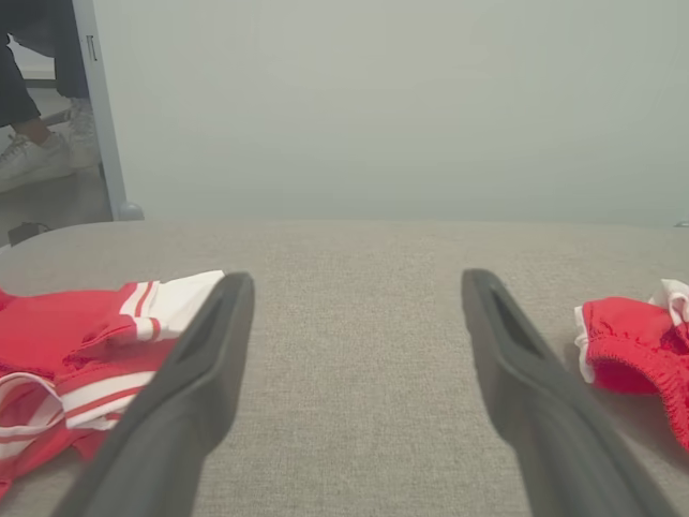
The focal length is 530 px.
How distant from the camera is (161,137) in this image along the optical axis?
0.836 metres

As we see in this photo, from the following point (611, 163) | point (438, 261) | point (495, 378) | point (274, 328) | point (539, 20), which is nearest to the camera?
point (495, 378)

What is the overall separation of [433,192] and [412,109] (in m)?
0.144

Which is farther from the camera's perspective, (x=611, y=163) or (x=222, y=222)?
(x=611, y=163)

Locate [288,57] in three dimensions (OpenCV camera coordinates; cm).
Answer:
(-8.0, -29.3, 77.1)

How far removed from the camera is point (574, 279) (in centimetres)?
44.7

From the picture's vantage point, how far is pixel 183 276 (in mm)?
449

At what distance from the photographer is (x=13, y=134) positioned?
1.624 meters

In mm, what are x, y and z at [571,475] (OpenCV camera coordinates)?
(28, 27, 63)

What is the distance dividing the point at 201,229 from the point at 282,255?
0.109 meters

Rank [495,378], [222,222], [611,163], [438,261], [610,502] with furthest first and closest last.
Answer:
[611,163] > [222,222] > [438,261] > [495,378] > [610,502]

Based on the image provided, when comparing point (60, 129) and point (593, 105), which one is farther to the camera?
point (60, 129)

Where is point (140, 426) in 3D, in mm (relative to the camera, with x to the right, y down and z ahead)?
(-28, 23, 73)

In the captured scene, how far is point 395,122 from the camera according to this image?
817mm

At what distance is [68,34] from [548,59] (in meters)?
1.306

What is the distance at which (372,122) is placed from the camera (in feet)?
2.683

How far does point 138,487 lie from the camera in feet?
0.216

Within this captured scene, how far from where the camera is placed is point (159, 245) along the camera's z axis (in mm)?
509

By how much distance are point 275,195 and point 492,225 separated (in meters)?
0.434

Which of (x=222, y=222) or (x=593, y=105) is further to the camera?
(x=593, y=105)

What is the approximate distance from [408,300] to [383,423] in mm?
125

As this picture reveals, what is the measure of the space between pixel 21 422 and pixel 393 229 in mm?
361

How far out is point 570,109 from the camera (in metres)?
0.802
